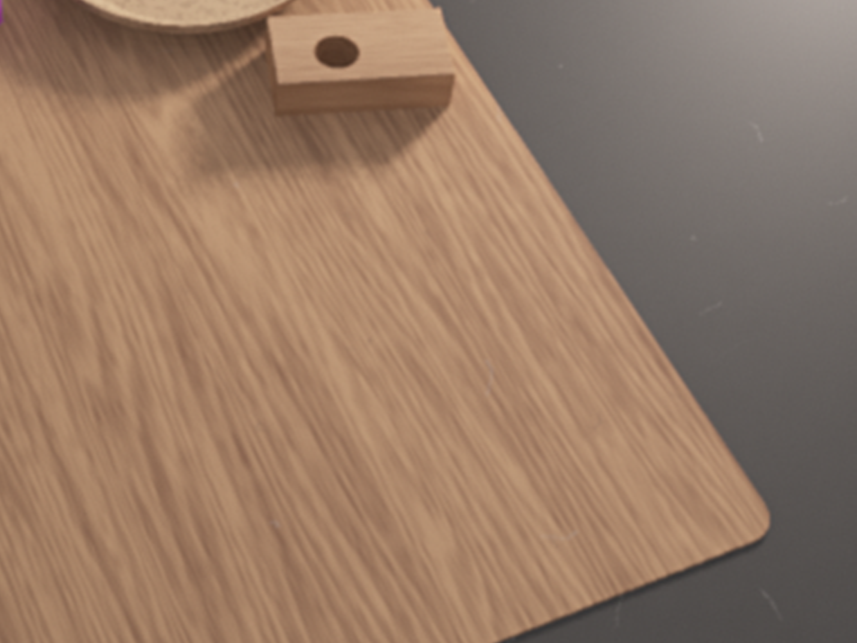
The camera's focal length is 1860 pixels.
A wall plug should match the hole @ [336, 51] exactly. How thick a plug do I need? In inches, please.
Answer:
0.8
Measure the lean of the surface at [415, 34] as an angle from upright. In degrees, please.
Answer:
90
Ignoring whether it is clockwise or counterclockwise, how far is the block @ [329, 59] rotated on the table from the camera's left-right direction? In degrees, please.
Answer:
10
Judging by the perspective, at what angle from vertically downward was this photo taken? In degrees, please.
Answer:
36
